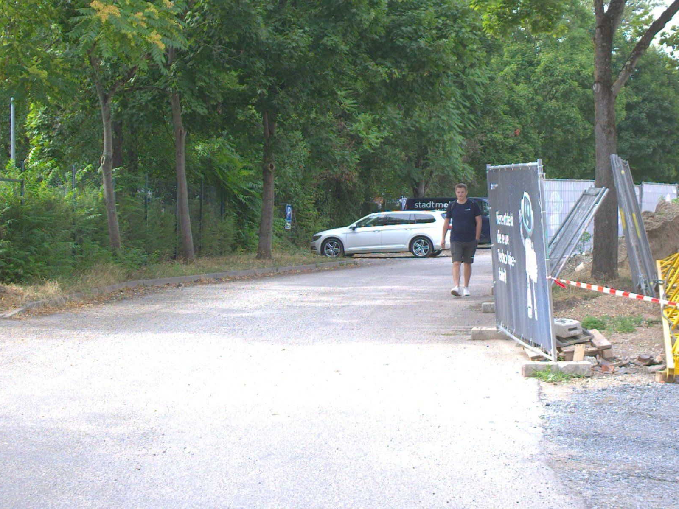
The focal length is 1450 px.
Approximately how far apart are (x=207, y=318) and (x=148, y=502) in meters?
11.9

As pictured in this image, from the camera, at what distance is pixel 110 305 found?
70.3ft

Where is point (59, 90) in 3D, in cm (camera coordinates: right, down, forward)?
(-435, -253, 2254)

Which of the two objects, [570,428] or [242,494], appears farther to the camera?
[570,428]

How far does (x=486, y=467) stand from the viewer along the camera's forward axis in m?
8.92

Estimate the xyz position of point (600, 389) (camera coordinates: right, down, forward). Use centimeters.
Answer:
(224, 115, 1254)

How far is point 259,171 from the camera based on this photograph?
40745 mm

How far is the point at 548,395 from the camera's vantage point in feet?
39.9

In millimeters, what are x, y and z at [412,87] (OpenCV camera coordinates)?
(1746, -3947, 34656)

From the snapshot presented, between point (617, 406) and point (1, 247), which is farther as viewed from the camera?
point (1, 247)

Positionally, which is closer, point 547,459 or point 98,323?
point 547,459

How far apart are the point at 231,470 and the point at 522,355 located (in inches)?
276

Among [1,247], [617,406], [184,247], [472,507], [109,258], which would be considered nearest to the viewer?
[472,507]

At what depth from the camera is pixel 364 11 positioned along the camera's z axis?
3115cm

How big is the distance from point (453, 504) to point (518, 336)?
9.09 metres

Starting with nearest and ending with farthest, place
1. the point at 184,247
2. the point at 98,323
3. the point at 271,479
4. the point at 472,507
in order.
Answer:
the point at 472,507, the point at 271,479, the point at 98,323, the point at 184,247

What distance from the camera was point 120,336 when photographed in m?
17.0

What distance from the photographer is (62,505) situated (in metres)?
7.60

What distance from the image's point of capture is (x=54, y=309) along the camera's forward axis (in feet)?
66.7

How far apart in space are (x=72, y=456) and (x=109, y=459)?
25 cm

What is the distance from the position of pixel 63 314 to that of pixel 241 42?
11.7m

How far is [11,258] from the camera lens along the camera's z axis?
73.0 feet

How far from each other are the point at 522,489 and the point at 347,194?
4512cm
